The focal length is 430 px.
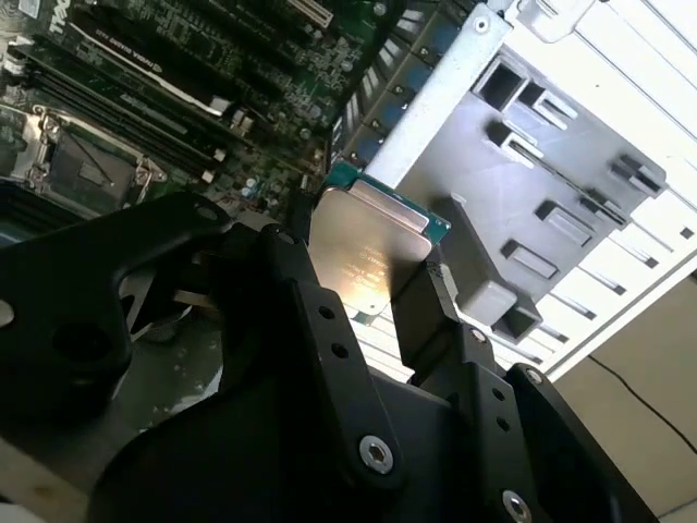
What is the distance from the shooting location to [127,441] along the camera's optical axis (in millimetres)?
61

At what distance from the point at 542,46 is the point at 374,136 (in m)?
0.199

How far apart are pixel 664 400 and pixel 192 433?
220.4 cm

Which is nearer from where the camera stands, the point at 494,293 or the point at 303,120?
the point at 494,293

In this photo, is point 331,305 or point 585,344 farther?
point 585,344

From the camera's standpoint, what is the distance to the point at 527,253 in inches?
15.93

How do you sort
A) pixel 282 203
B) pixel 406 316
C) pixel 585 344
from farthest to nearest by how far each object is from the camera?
pixel 585 344 → pixel 282 203 → pixel 406 316

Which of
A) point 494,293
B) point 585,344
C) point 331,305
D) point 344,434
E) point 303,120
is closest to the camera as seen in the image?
point 344,434

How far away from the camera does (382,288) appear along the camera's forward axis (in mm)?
151

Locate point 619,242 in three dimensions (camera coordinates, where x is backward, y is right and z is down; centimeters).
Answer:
(-41.7, 26.5, -1.8)

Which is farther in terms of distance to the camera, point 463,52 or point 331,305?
point 463,52

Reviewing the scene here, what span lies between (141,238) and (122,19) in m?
0.281

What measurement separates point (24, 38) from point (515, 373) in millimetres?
353

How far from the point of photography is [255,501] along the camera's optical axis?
0.190ft

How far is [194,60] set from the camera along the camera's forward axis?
30.4cm

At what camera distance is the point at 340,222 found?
0.139 m

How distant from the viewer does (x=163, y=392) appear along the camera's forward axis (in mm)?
334

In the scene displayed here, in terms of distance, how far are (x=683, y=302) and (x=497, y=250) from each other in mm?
1476

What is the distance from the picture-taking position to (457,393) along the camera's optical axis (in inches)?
3.77

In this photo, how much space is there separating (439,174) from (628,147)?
0.161 meters

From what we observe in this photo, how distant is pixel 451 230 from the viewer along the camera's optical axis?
34.6cm

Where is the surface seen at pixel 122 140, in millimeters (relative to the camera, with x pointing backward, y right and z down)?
(-332, -175, -94)

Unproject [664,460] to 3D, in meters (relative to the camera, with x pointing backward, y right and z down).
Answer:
(-1.999, 1.487, 0.935)
